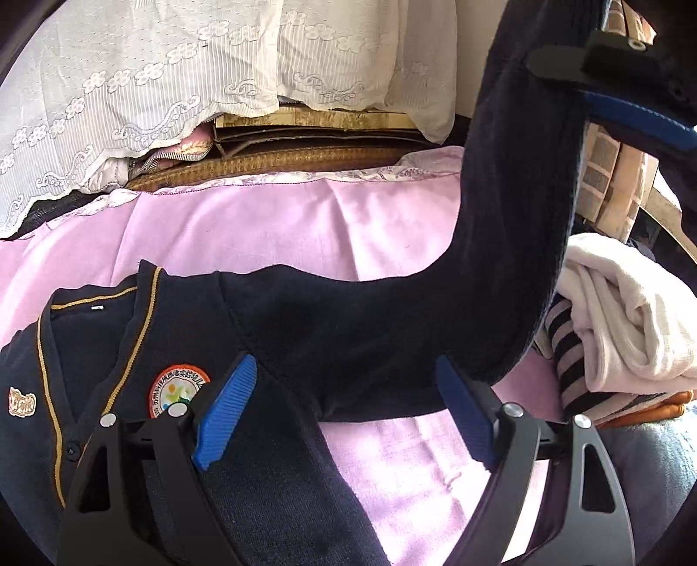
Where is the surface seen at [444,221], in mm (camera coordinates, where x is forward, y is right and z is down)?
(309, 123, -79)

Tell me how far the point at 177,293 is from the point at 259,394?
11.8 cm

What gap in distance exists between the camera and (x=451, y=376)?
0.317 feet

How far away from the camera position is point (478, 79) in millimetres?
435

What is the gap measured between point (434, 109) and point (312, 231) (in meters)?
0.484

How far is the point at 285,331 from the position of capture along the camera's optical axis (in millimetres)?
178

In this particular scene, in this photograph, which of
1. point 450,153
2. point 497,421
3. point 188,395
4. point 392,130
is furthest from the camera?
point 392,130

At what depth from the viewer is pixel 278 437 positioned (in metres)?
0.123

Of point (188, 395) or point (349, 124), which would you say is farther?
point (349, 124)

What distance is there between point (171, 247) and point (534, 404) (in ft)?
1.175

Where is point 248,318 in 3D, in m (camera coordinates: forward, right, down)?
(0.184, -0.070, 0.023)

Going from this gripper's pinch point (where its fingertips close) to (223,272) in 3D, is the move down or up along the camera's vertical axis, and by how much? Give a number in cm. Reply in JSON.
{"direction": "up", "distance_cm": 4.7}

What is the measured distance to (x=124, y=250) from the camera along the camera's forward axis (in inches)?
8.55

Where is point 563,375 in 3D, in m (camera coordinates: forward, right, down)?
(0.162, 0.185, 0.076)

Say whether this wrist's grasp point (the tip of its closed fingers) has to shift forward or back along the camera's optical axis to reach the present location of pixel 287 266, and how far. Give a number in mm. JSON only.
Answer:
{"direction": "forward", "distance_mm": 86}

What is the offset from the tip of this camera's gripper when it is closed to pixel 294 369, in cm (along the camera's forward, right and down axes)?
(2.7, -3.1, 1.7)

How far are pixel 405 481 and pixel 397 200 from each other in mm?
296

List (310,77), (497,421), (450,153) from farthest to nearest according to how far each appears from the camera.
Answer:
(450,153) → (310,77) → (497,421)

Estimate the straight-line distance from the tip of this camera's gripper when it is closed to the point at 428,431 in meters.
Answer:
0.077

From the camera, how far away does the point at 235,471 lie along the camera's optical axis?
10.3cm

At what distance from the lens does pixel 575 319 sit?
0.164m

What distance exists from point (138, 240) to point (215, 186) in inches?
5.23

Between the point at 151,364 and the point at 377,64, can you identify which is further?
the point at 377,64

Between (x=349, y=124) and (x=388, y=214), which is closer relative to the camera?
(x=388, y=214)

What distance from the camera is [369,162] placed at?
51.6 cm

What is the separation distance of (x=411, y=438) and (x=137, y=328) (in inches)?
8.50

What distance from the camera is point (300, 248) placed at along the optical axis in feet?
0.813
